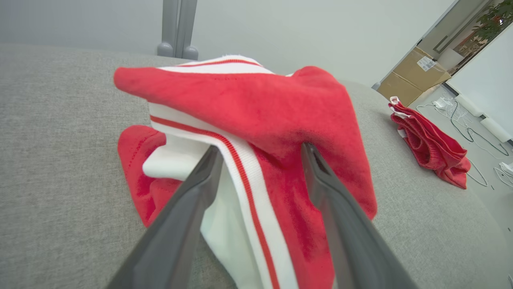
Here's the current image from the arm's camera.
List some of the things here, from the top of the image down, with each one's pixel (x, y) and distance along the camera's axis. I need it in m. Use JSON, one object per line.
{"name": "cardboard box", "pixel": [412, 77], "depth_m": 1.044}
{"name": "folded red cloth", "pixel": [432, 149], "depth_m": 0.313}

